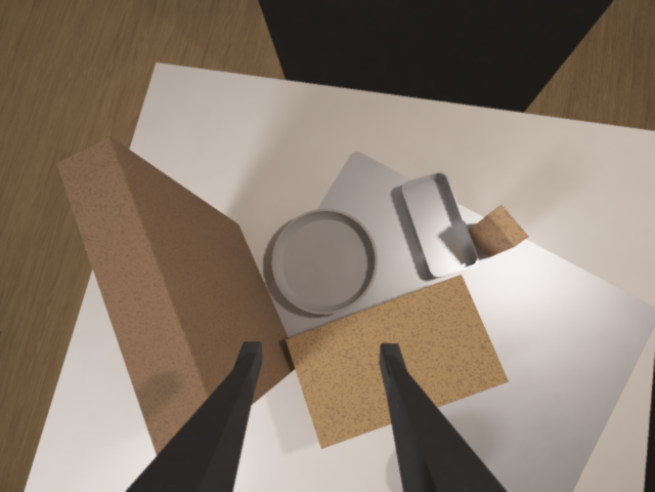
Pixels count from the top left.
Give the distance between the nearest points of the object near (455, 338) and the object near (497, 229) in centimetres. 5.4
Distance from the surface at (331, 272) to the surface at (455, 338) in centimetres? 16.0
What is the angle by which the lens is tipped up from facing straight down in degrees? 11
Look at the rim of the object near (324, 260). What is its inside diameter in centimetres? 11.9
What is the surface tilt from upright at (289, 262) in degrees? 90
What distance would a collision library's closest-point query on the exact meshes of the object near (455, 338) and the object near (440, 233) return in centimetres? 0.4
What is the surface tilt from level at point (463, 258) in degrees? 0
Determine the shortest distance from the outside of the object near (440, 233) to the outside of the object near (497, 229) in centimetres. 0.5
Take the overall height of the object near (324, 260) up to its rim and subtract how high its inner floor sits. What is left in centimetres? 1.5
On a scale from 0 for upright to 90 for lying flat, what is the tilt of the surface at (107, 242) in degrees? 90
